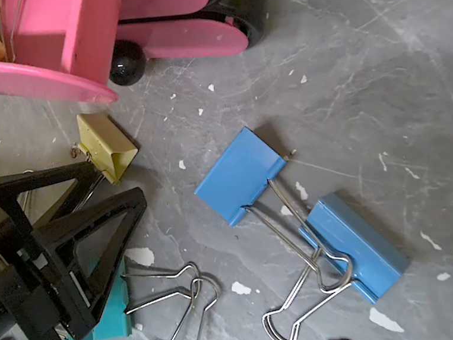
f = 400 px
Where along the depth axis is the blue clip at pixel <248, 164>, counting from the camera?
Maybe 24.8 centimetres.
what length is the blue clip at pixel <248, 164>
It's about 5.0 centimetres long.
Estimate the blue clip at pixel <248, 164>'s real width, not how big it looks in the image.
I'd estimate 3.3 centimetres.
